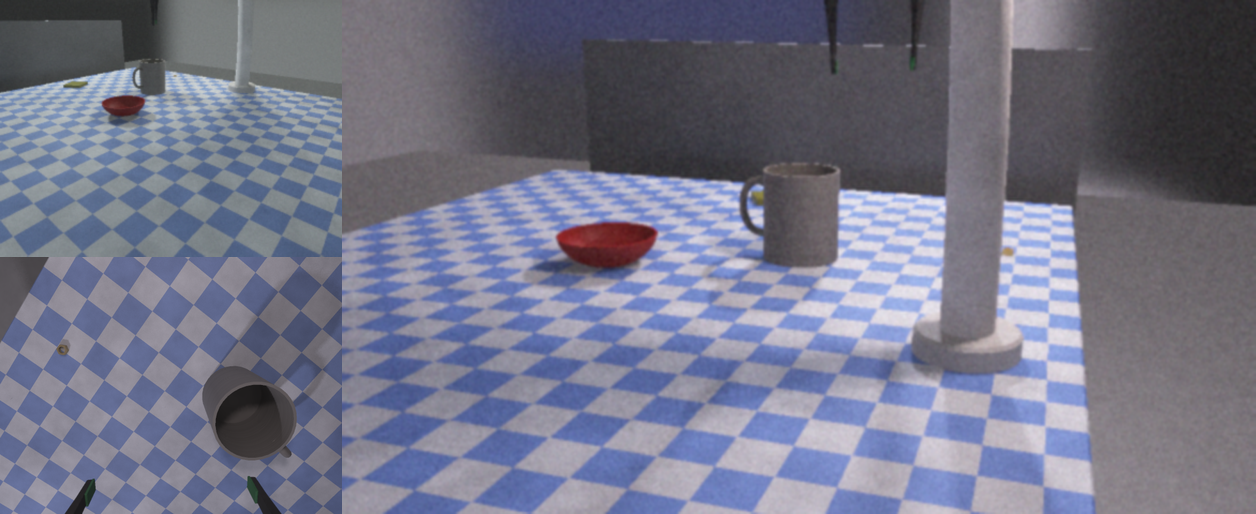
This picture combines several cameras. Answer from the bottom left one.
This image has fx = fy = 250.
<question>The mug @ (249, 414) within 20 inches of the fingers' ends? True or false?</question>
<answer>True.</answer>
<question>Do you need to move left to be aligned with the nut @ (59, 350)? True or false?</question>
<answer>True.</answer>
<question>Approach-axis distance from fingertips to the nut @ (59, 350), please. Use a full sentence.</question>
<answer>The approach depth from the fingertips to the nut @ (59, 350) is about 20.5 centimetres.</answer>
